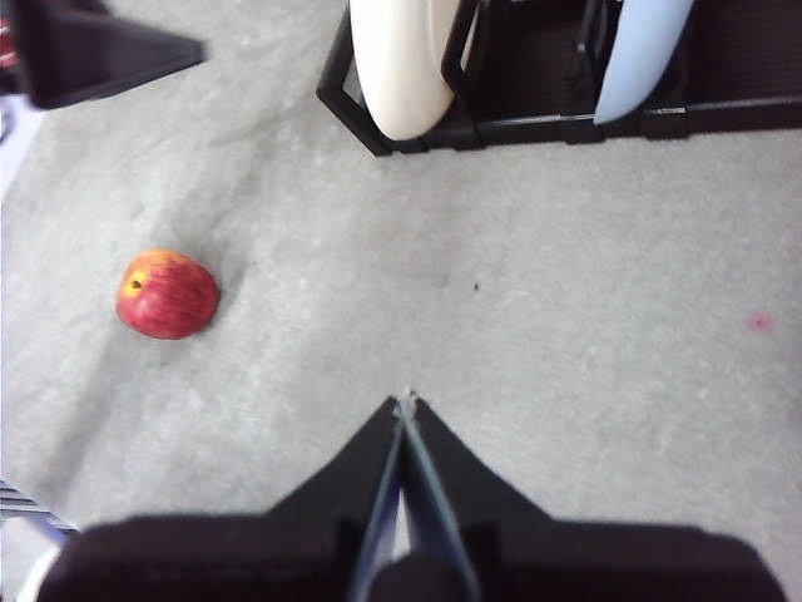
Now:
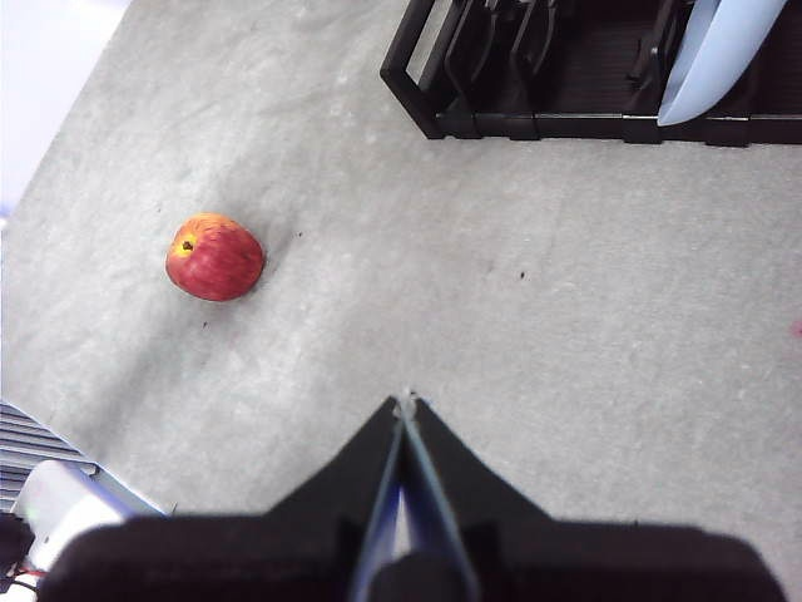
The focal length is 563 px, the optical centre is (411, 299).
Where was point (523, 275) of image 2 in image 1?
[477, 287]
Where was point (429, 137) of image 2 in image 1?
[376, 154]
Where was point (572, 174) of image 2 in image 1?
[518, 181]
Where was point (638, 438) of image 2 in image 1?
[602, 447]
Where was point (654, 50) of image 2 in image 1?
[582, 47]
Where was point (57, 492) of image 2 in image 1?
[22, 549]
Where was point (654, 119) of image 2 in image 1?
[591, 118]
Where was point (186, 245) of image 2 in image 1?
[134, 284]
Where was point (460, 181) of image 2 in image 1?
[409, 196]
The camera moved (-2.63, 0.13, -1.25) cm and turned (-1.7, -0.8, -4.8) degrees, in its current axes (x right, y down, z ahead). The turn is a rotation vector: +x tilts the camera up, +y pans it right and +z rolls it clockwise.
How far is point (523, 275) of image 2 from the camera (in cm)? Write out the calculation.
Match in image 1: (477, 287)
Lens distortion: small
Corrected for the turn = (477, 287) rotated by (1.7, 0.8, 4.8) degrees = (487, 276)
Shift in x = 487 - 523 = -36 px
Pixels from centre = 487 - 411 = 76 px
Depth = (focal length · move right - pixels from centre · move ahead) / shift = (563 · (-2.63) - 76 · (-1.25)) / (-36) = (-1480.69 - (-95)) / (-36) = -1385.69 / (-36) = 38.5 cm
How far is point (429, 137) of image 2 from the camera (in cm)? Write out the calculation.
Match in image 1: (376, 154)
Lens distortion: small
Corrected for the turn = (376, 154) rotated by (1.7, 0.8, 4.8) degrees = (397, 134)
Shift in x = 397 - 429 = -32 px
Pixels from centre = 397 - 411 = -14 px
Depth = (focal length · move right - pixels from centre · move ahead) / shift = (563 · (-2.63) - (-14) · (-1.25)) / (-32) = (-1480.69 - 17.5) / (-32) = -1498.19 / (-32) = 46.8 cm
